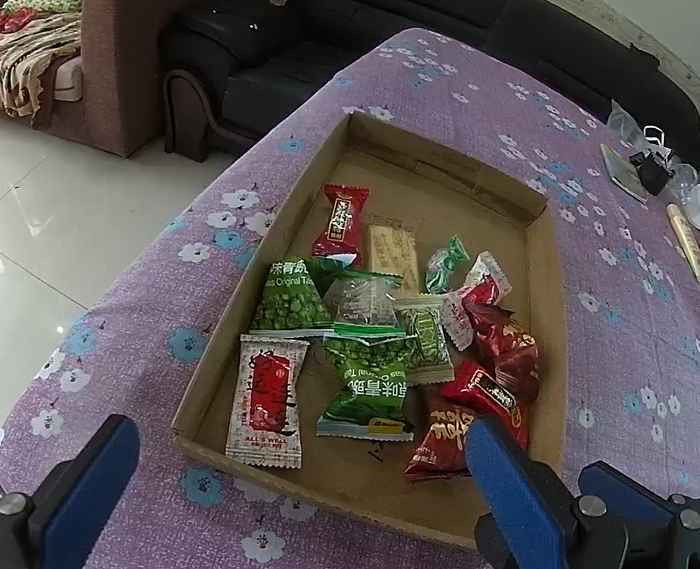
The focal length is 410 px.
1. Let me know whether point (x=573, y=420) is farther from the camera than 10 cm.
Yes.
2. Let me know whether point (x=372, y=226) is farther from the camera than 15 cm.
Yes.
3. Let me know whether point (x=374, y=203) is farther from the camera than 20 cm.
Yes.
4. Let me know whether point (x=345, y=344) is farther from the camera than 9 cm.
Yes.
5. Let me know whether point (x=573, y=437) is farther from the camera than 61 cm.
No.
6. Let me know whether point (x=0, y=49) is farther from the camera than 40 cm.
Yes.
